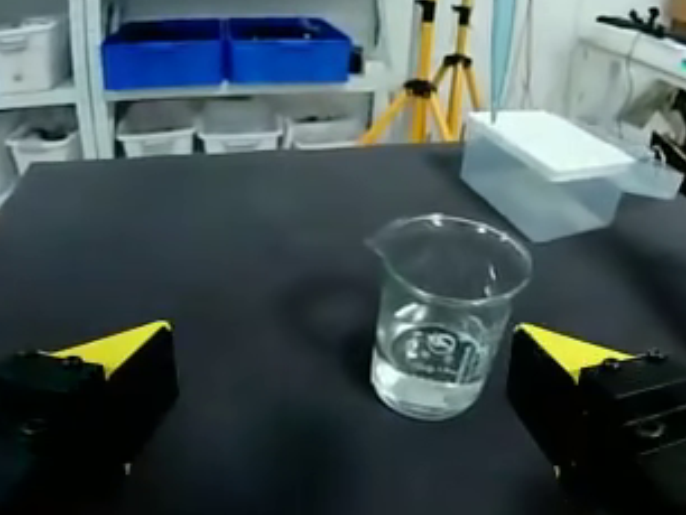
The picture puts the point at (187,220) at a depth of 355 mm.
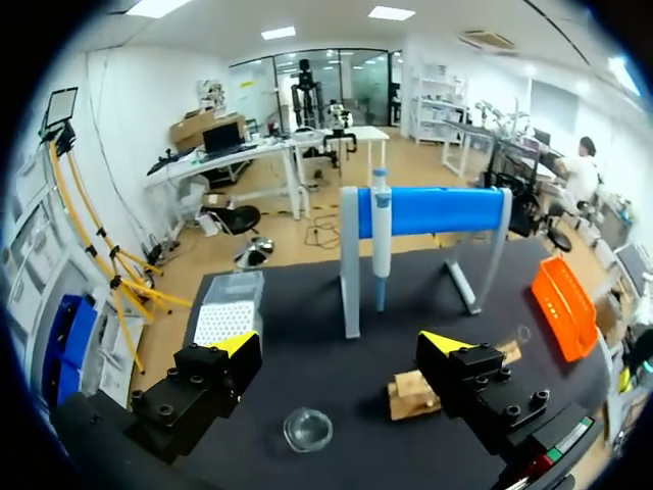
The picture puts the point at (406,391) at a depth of 253 mm.
